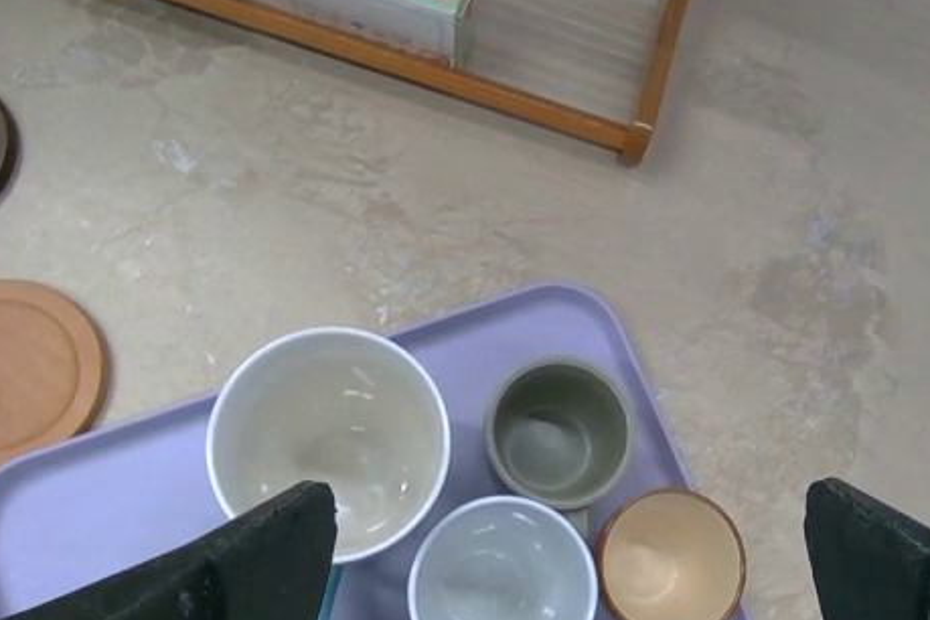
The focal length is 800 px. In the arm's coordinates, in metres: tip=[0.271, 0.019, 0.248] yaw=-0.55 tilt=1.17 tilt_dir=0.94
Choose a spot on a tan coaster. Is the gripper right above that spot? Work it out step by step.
Tan coaster: pixel (9, 357)
Going straight down, the gripper lands at: (488, 574)
Error right in the image ≈ -0.217 m
Error up in the image ≈ 0.094 m
Image right, in the arm's axes = (cos(yaw), sin(yaw)) = (cos(-0.55), sin(-0.55)) = (0.853, -0.523)
Image up, in the arm's axes = (-sin(yaw), cos(yaw)) = (0.523, 0.853)
Move = error right · image right + error up · image up = -0.217 · (0.853, -0.523) + 0.094 · (0.523, 0.853) = (-0.136, 0.194) m
New position = tip + move = (0.271, 0.019) + (-0.136, 0.194) = (0.135, 0.213) m
Distance to move = √((-0.136)² + 0.194²) = 0.237 m
Lined up (within 0.02 m)? 0.237 ≥ 0.02, so no
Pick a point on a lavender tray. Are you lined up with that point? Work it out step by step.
Lavender tray: pixel (96, 505)
Going straight down, the gripper lands at: (488, 574)
Error right in the image ≈ -0.173 m
Error up in the image ≈ 0.029 m
Image right, in the arm's axes = (cos(yaw), sin(yaw)) = (cos(-0.55), sin(-0.55)) = (0.853, -0.523)
Image up, in the arm's axes = (-sin(yaw), cos(yaw)) = (0.523, 0.853)
Move = error right · image right + error up · image up = -0.173 · (0.853, -0.523) + 0.029 · (0.523, 0.853) = (-0.132, 0.115) m
New position = tip + move = (0.271, 0.019) + (-0.132, 0.115) = (0.139, 0.134) m
Distance to move = √((-0.132)² + 0.115²) = 0.175 m
Lined up (within 0.02 m)? 0.175 ≥ 0.02, so no
